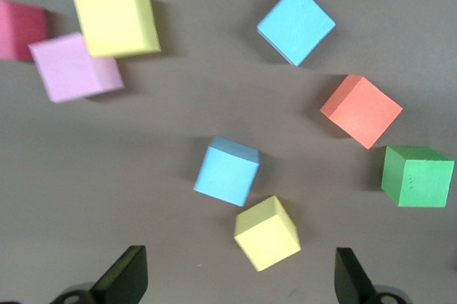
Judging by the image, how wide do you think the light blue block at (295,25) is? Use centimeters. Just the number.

5.9

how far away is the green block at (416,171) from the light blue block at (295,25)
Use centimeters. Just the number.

22.5

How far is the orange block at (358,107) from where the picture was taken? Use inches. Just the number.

14.3

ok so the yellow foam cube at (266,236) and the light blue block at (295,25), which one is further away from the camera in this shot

yellow foam cube

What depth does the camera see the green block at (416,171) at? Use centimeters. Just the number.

38.4

